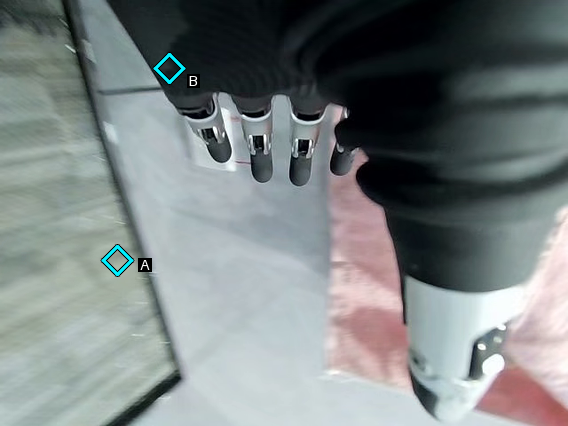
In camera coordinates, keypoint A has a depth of 74 centimetres.
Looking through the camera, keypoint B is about 8 centimetres away.
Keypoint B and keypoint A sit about 80 centimetres from each other.
